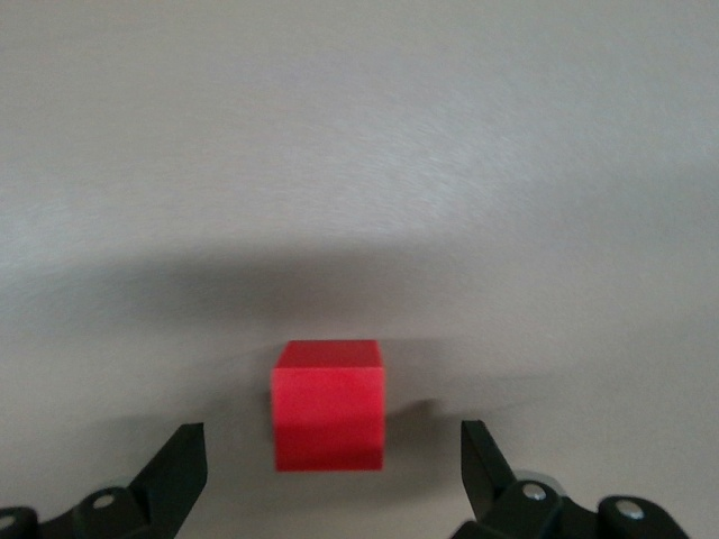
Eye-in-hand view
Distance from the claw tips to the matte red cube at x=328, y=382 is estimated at 0.037 m.
